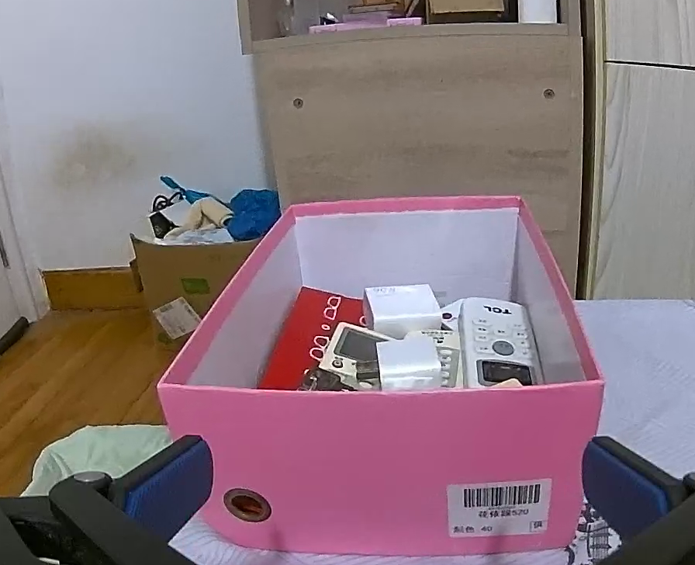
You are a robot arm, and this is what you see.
What's the depth of point (89,424) in this frame? A rough figure will do.
Answer: 40 inches
Between point (501,325) and point (38,69), how far is it? A rough figure will do.
Answer: 54 inches
Estimate the camera's range to point (337,185). A rough figure will do.
Answer: 34 inches
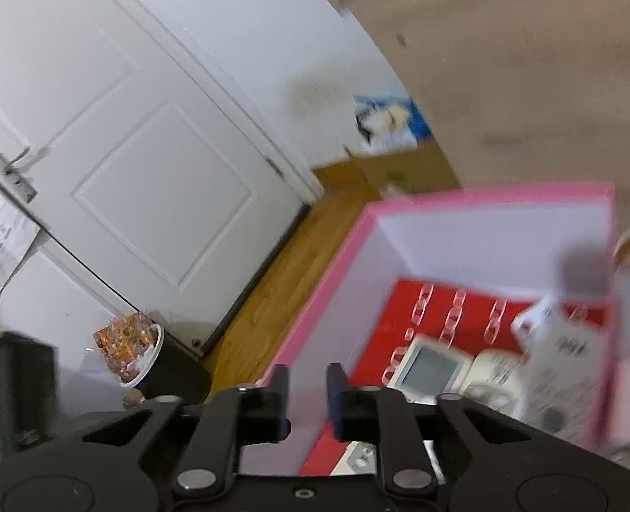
What's the depth of point (122,91) in this frame? A rough figure will do.
Answer: 42 inches
Between point (122,91) and point (24,167), how far is it? A rough figure will do.
Answer: 17 inches
Estimate the camera's range to point (435,37). A rough figure will do.
Answer: 18 inches
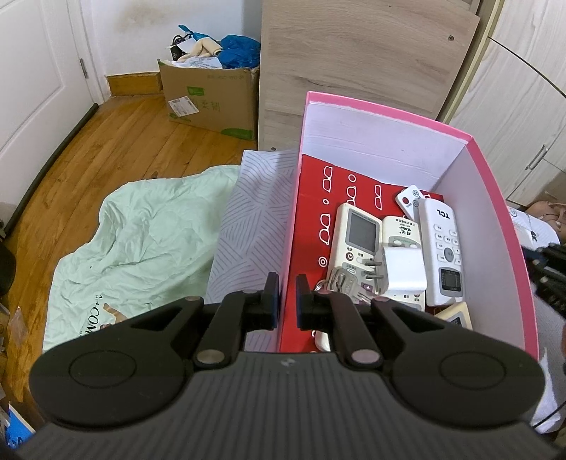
What's the depth of point (174,46) in this frame? A rough figure will do.
Answer: 28 inches
Between point (77,141) and point (398,290), how far is it? A rough figure will do.
Answer: 48 inches
Estimate the camera's range to point (224,161). A rough figure will do.
Answer: 32 inches
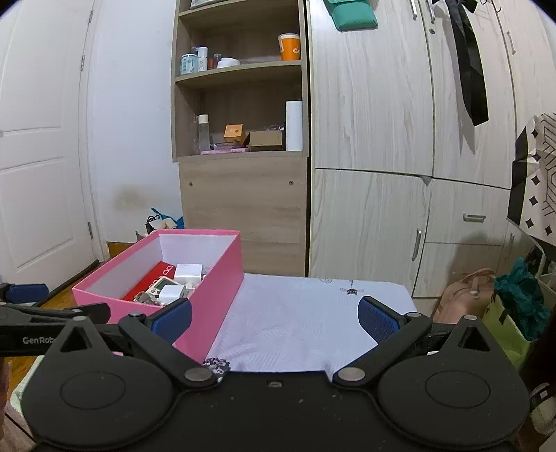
What's the depth of point (465,181) in this frame? A rough figure will do.
Answer: 26 inches
Between point (153,220) and point (469,86), how far is it? A rough figure will do.
Answer: 58 inches
Estimate the camera's range to point (165,320). A rough figure will do.
Answer: 4 inches
